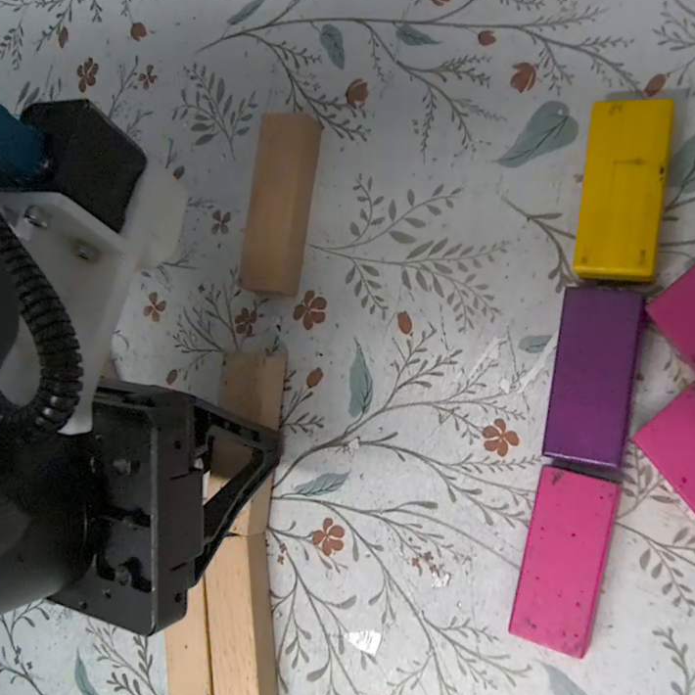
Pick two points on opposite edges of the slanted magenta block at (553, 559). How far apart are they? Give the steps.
Real span ≈ 2.9 cm
Edge pixels: (523, 553), (603, 569)
Apparent span = √((603 - 523)² + (569 - 553)²) = 82 px
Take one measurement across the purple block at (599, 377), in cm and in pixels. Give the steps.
Real span ≈ 2.8 cm
Edge pixels: (554, 372), (632, 382)
Apparent span = √((632 - 554)² + (382 - 372)²) = 79 px
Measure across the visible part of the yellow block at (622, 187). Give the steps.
Real span ≈ 2.9 cm
Edge pixels: (583, 183), (664, 193)
Apparent span = √((664 - 583)² + (193 - 183)²) = 82 px
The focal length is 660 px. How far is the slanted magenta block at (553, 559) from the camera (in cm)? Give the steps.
Distance = focal length × real span / apparent span = 660 × 2.9 / 82 = 23.3 cm
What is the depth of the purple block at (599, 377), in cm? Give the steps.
Distance = focal length × real span / apparent span = 660 × 2.8 / 79 = 23.4 cm
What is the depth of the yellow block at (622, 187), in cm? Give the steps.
Distance = focal length × real span / apparent span = 660 × 2.9 / 82 = 23.3 cm
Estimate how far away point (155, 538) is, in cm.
19.6
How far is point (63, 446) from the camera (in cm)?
19.2
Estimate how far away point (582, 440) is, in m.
0.24
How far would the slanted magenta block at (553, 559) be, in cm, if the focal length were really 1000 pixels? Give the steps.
Distance = focal length × real span / apparent span = 1000 × 2.9 / 82 = 35.4 cm
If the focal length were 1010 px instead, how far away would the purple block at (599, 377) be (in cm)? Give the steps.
Distance = focal length × real span / apparent span = 1010 × 2.8 / 79 = 35.8 cm
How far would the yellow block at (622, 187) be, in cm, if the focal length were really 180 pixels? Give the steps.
Distance = focal length × real span / apparent span = 180 × 2.9 / 82 = 6.4 cm
